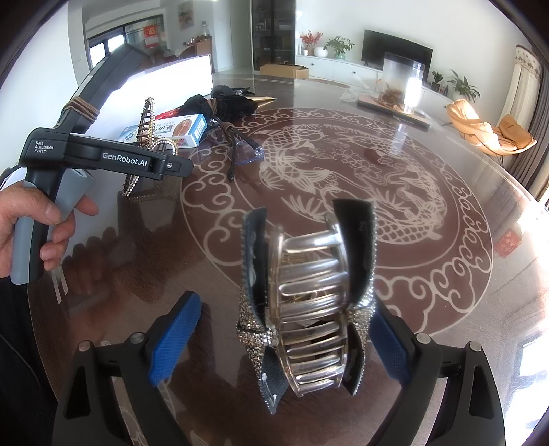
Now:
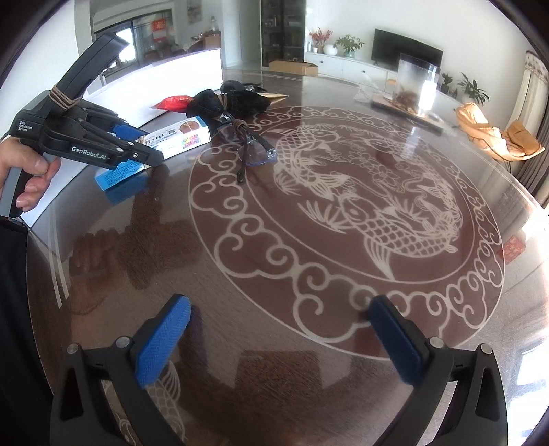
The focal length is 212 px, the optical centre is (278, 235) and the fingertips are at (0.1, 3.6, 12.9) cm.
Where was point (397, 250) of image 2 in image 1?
[378, 237]
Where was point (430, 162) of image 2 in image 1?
[414, 155]
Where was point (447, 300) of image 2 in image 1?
[431, 285]
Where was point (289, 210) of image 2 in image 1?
[273, 203]
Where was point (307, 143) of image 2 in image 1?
[292, 143]
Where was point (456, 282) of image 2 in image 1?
[441, 268]
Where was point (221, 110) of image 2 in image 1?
[211, 114]
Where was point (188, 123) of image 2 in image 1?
[178, 127]
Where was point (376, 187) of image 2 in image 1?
[358, 180]
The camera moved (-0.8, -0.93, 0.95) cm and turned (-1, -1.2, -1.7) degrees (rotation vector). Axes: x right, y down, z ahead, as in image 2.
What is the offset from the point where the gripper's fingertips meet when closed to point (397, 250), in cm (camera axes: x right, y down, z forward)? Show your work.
In image 1: (378, 237)
Lens distortion: too large to triangulate
Depth ≈ 13.7 cm
Right of the camera ≈ 8.6 cm
Down from the camera ≈ 1.1 cm
From the fingertips = (right, down, depth) - fingertips = (8.6, 1.1, 13.7) - (0.1, 3.6, 12.9) = (8.5, -2.5, 0.8) cm
Between the fingers? no
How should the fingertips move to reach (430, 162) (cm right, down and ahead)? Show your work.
In image 1: (414, 155)
Lens distortion: too large to triangulate
Depth ≈ 21.5 cm
Right of the camera ≈ 20.0 cm
Down from the camera ≈ -9.8 cm
From the fingertips = (right, down, depth) - fingertips = (20.0, -9.8, 21.5) - (0.1, 3.6, 12.9) = (19.9, -13.4, 8.6) cm
Between the fingers? no
